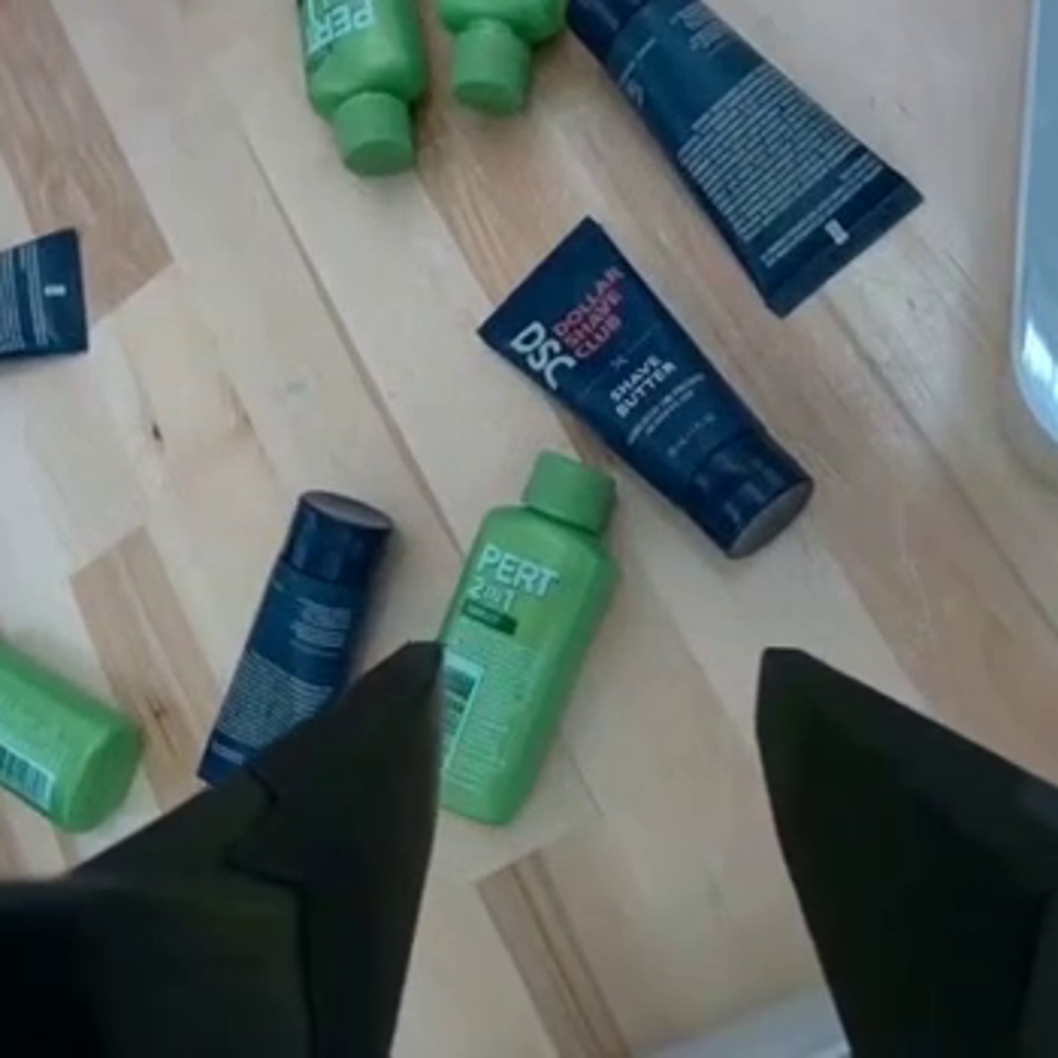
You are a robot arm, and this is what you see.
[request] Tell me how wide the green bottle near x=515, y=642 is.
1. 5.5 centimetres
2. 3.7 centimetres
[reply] 2. 3.7 centimetres
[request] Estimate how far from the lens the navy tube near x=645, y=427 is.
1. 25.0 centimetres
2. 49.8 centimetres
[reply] 1. 25.0 centimetres
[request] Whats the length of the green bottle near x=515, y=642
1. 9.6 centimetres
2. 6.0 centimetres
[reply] 1. 9.6 centimetres
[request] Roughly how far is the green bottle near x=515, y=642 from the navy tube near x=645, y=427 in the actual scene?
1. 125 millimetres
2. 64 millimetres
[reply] 2. 64 millimetres
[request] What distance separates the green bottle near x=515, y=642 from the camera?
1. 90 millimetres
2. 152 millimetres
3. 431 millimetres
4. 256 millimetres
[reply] 4. 256 millimetres
